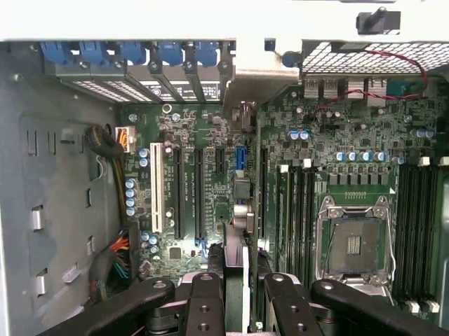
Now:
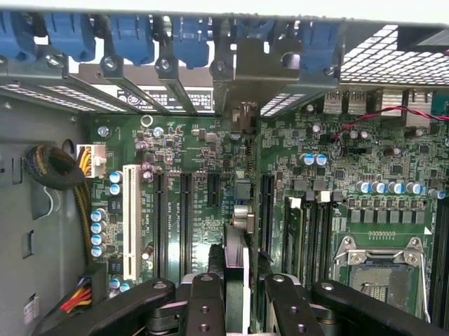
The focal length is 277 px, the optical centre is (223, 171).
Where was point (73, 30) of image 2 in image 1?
[135, 46]
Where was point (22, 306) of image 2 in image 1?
[85, 243]
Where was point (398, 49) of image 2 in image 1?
[335, 51]
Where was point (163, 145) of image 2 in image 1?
[179, 127]
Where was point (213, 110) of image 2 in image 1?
[218, 99]
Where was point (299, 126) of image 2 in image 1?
[287, 109]
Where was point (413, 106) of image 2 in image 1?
[372, 90]
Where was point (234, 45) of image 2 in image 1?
[233, 51]
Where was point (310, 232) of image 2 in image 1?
[297, 194]
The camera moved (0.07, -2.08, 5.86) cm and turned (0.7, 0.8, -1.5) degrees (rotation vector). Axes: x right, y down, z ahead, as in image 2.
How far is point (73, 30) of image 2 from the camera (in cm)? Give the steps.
Match in image 1: (135, 46)
Lens distortion: small
Without the rotation = (135, 46) rotated by (-0.7, -0.8, 1.5) degrees = (134, 47)
Shift in x = 134 - 73 = 61 px
Pixels from centre = 134 - 223 = -89 px
Depth = (focal length * move right - pixels from centre * move ahead) / shift = (277 * 0.07 - (-89) * 5.86) / 61 = (19.39 - (-521.54)) / 61 = 540.93 / 61 = 8.9 cm
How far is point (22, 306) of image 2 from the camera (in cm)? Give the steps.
Match in image 1: (85, 243)
Lens distortion: small
Without the rotation = (85, 243) rotated by (-0.7, -0.8, 1.5) degrees = (78, 243)
Shift in y = 243 - 306 = -63 px
Pixels from centre = 243 - 171 = 72 px
Depth = (focal length * move down - pixels from centre * move ahead) / shift = (277 * (-2.08) - 72 * 5.86) / (-63) = (-576.16 - 421.92) / (-63) = -998.08 / (-63) = 15.8 cm
